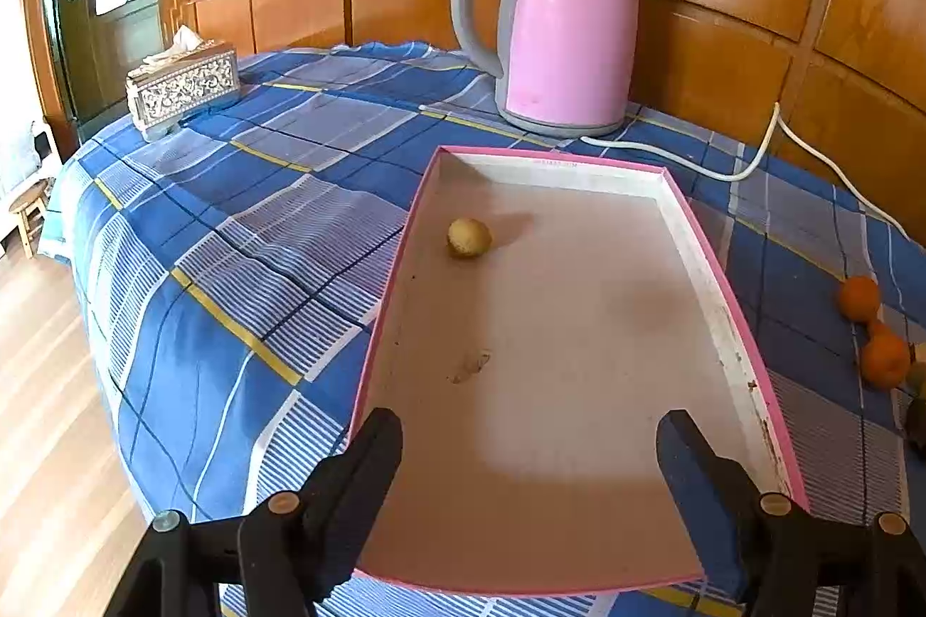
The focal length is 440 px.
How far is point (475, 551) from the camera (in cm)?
14.8
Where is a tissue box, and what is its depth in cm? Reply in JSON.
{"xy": [205, 79], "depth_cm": 41.7}
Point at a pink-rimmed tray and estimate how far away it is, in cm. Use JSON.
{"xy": [529, 367], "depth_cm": 21.4}
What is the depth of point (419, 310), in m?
0.233
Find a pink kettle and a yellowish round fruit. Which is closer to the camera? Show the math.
Pink kettle: at (560, 66), depth ≈ 36.8 cm
Yellowish round fruit: at (469, 239), depth ≈ 25.5 cm
Depths: 25.5 < 36.8
Closer to the camera: yellowish round fruit
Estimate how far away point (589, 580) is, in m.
0.143
